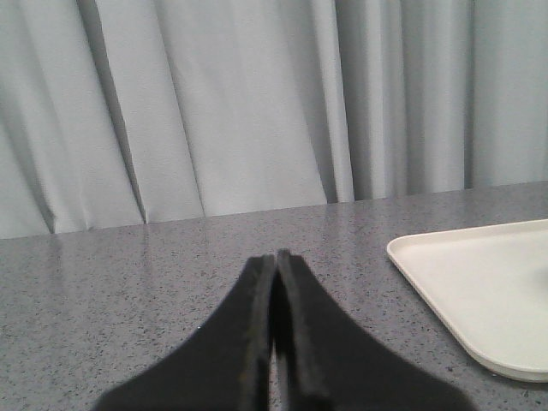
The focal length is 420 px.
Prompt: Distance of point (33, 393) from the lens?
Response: ~0.281 meters

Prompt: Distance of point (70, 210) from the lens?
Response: ~0.635 meters

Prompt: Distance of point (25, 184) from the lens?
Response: ~0.622 meters

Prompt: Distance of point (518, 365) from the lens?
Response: ~0.240 meters

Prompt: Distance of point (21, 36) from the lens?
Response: ~0.578 meters

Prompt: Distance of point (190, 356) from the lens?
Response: ~0.069 meters

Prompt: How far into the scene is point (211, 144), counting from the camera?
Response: ~0.633 meters

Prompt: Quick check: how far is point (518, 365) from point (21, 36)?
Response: ~0.665 meters

